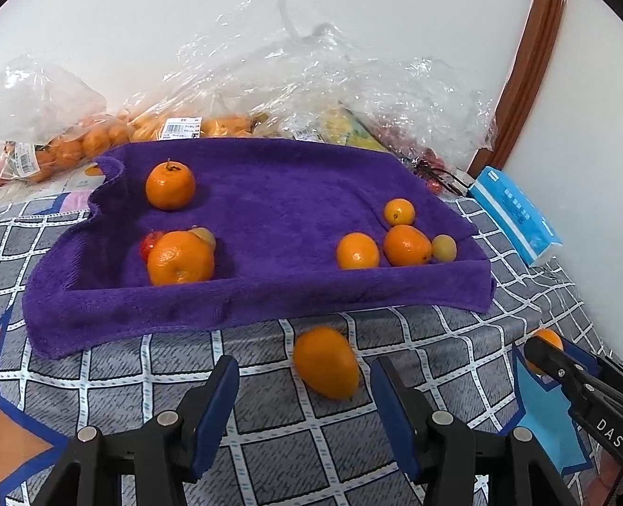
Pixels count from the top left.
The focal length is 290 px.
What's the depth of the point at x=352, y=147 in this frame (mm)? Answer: 345 mm
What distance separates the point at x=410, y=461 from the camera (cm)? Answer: 6.0 cm
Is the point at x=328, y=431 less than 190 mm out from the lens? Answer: yes
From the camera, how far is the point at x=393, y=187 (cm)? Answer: 34.2 cm
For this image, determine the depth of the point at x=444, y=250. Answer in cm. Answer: 25.2 cm
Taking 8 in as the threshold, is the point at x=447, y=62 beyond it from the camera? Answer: yes
